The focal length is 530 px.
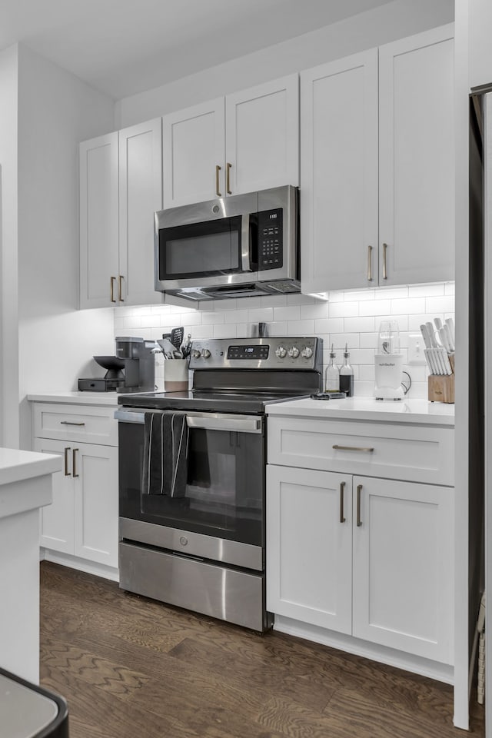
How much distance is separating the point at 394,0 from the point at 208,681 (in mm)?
3088

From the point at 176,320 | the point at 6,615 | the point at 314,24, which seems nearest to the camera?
the point at 6,615

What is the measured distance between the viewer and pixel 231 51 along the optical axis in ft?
9.79

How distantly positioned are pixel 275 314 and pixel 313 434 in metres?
1.01

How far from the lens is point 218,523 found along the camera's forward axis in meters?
2.29

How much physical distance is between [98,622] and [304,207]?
2.07 meters

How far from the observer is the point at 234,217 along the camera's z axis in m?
2.59

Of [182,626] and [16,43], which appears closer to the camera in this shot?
[182,626]

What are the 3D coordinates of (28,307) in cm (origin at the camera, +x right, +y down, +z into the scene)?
(-124, -35, 302)

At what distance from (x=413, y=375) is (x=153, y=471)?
1.30 meters

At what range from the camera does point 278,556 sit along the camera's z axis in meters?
2.15

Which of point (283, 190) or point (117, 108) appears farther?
point (117, 108)

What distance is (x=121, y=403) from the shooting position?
260 centimetres

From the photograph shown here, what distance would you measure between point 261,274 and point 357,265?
458mm

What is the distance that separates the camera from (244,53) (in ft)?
9.84

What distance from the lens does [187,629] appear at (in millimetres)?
2240

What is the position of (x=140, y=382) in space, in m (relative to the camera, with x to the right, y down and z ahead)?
(-0.64, 0.08, 3.21)

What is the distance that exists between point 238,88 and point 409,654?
297 cm

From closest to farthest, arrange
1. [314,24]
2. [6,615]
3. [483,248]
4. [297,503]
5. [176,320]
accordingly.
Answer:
[6,615] < [483,248] < [297,503] < [314,24] < [176,320]

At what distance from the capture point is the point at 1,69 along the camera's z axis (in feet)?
9.98

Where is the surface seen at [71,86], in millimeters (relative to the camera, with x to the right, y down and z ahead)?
(-1082, -1756, 3281)

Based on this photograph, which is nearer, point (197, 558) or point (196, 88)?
point (197, 558)

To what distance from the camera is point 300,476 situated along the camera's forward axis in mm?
2104
